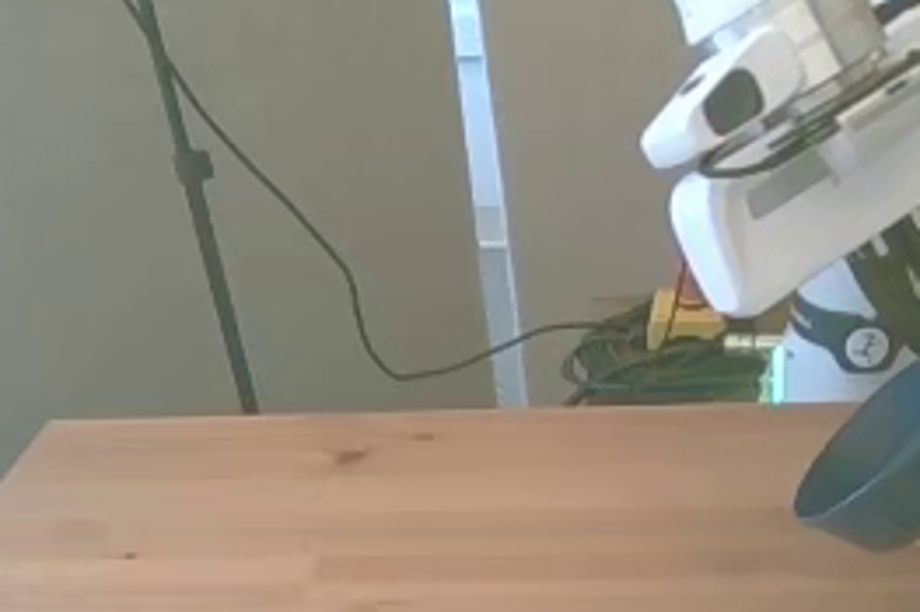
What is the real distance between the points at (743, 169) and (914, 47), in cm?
11.6
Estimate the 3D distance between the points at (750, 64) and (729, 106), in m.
0.022
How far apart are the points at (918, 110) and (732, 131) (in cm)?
11.1
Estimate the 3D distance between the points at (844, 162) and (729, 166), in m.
0.067
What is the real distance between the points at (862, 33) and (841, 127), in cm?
4.7
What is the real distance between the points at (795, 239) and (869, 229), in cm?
4.2
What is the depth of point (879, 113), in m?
0.687
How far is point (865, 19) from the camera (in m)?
0.655
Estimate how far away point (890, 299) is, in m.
0.713
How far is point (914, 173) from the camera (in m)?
0.694
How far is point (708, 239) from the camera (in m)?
0.658
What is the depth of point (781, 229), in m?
0.672
